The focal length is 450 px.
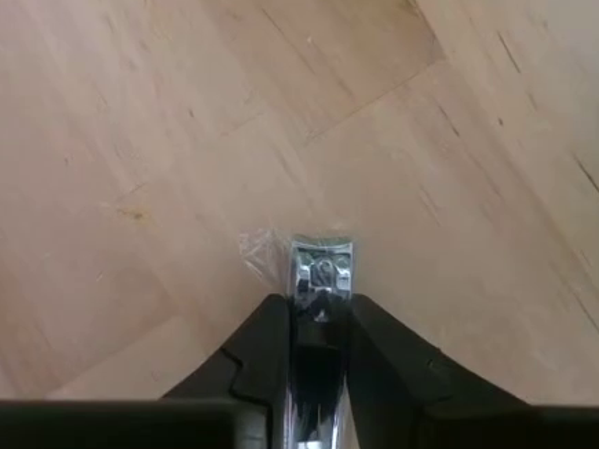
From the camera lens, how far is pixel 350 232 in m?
0.097

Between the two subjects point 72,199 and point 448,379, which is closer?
point 448,379

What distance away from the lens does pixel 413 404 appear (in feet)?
0.204

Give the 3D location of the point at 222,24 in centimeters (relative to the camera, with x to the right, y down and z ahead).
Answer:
(-1.7, -4.4, 9.8)

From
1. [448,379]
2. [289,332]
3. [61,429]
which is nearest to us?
[61,429]

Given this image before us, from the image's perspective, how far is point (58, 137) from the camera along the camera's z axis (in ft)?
0.312

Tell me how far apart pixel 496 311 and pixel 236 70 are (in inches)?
3.04

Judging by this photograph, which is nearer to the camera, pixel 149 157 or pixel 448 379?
pixel 448 379

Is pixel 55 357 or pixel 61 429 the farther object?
pixel 55 357

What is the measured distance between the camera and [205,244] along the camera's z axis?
9.6 cm

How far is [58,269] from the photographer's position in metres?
0.094

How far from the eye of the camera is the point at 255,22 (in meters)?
0.098

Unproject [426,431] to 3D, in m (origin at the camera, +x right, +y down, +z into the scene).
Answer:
(0.017, 0.027, 0.059)

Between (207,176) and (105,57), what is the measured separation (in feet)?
0.114

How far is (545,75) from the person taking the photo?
3.97 inches

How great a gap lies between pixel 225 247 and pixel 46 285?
40 mm

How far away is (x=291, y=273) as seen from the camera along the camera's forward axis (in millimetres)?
95

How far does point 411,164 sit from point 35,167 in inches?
3.22

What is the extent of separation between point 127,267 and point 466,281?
7.3 cm

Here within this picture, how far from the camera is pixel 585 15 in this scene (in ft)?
0.334

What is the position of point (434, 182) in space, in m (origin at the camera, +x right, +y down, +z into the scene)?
(0.029, -0.009, 0.099)

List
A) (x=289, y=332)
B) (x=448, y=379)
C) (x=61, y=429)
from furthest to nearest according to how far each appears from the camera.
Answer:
1. (x=289, y=332)
2. (x=448, y=379)
3. (x=61, y=429)

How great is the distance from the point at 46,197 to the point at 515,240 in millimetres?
102
